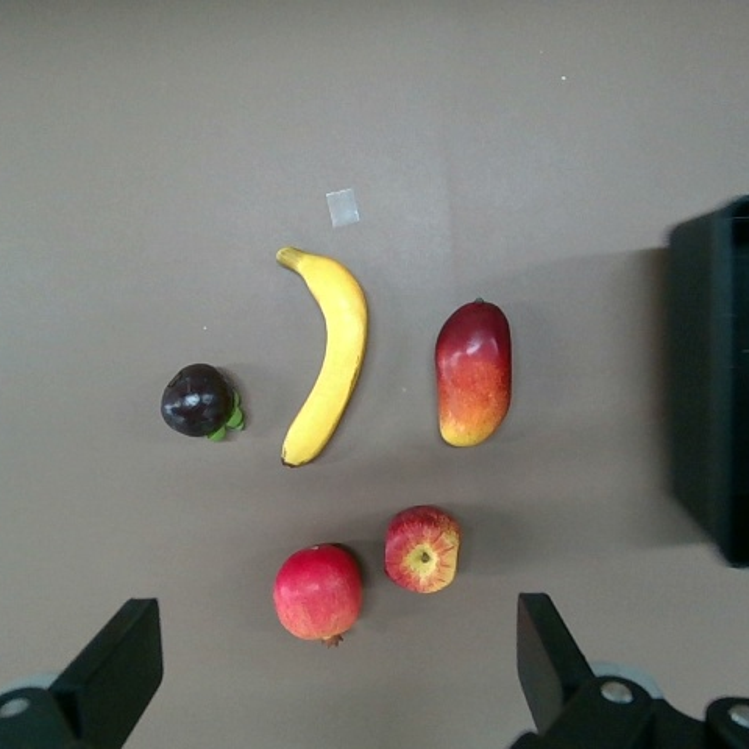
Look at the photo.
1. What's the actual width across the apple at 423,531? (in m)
The apple at 423,531: about 0.059 m.
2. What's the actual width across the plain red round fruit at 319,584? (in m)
The plain red round fruit at 319,584: about 0.074 m.
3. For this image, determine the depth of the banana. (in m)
0.508 m from the camera.
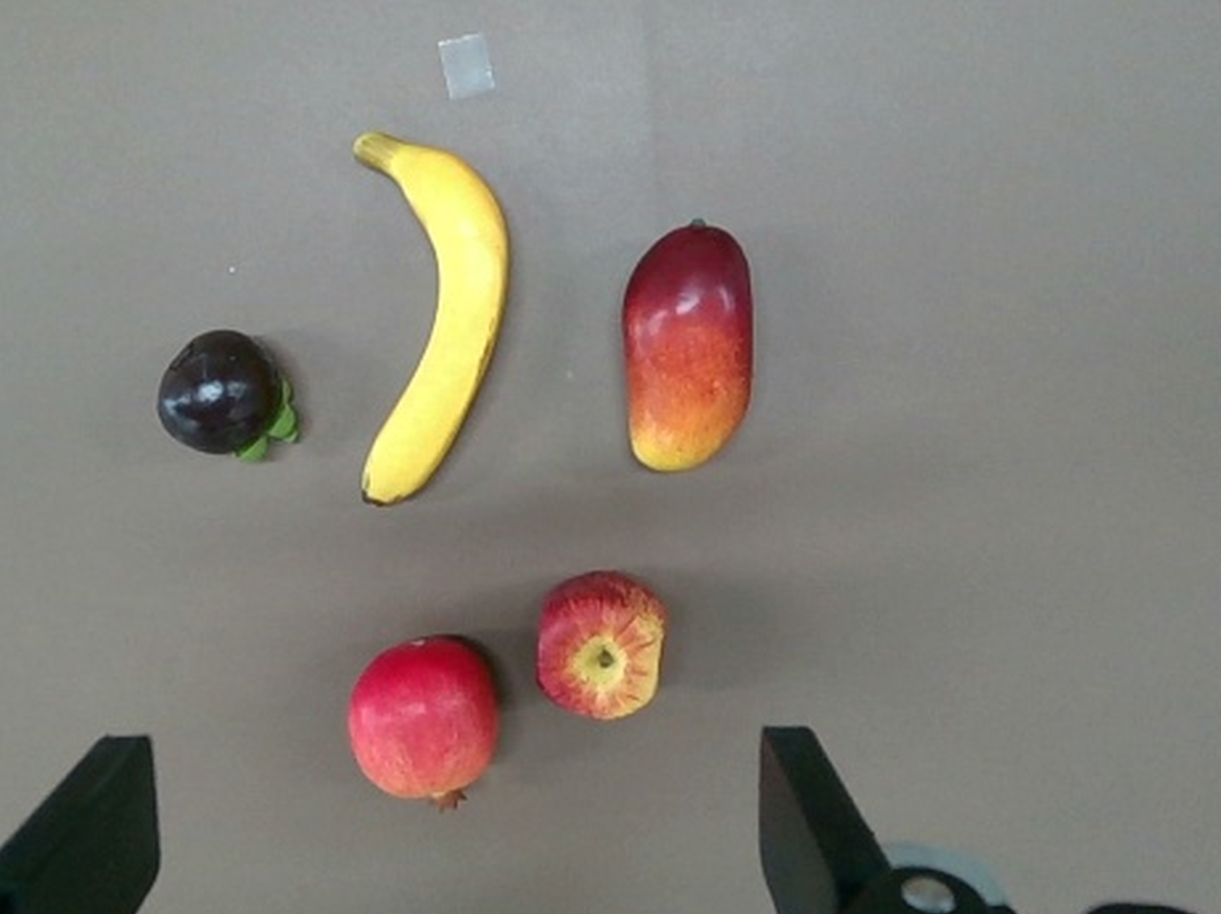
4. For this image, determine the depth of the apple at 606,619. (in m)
0.493 m from the camera.
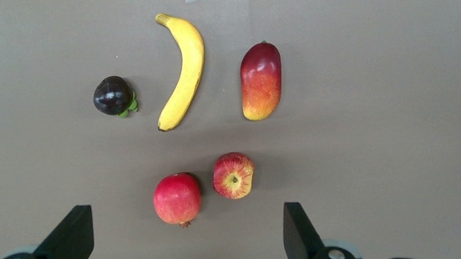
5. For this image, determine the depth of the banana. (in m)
0.507 m from the camera.
